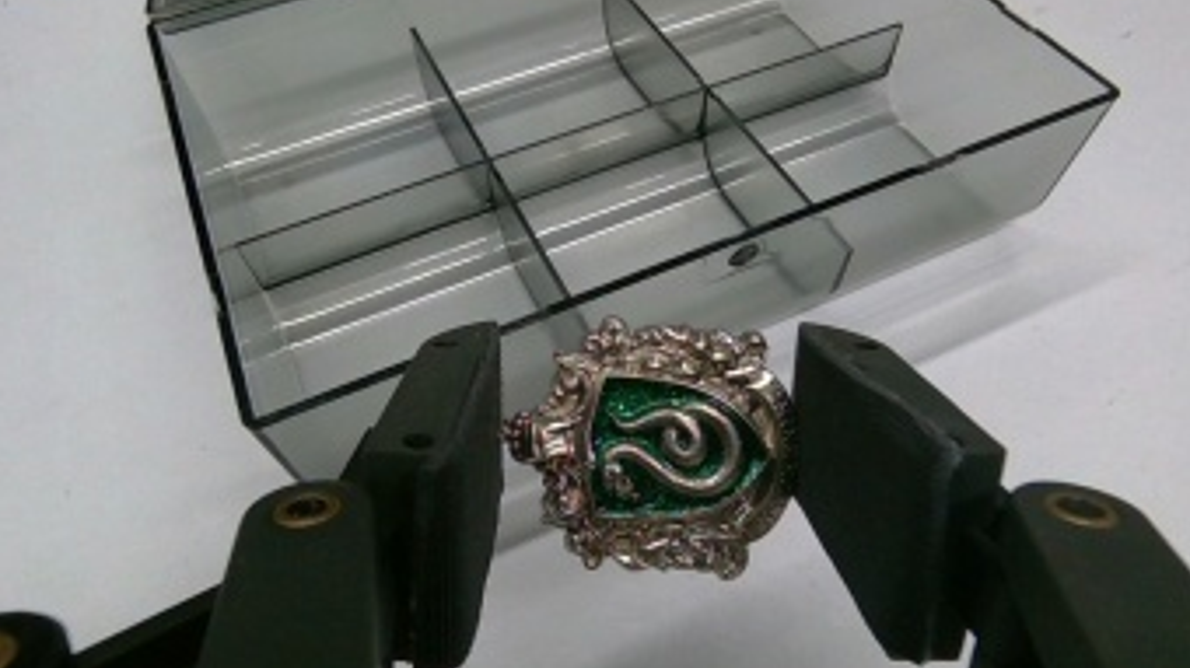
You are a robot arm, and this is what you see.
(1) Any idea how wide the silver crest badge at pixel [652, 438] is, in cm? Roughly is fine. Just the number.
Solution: 4
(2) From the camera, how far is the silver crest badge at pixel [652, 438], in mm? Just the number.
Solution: 91
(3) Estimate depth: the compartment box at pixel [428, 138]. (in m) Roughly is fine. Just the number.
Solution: 0.22
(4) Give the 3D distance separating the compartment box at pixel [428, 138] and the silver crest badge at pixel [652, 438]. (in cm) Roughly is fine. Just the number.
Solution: 16
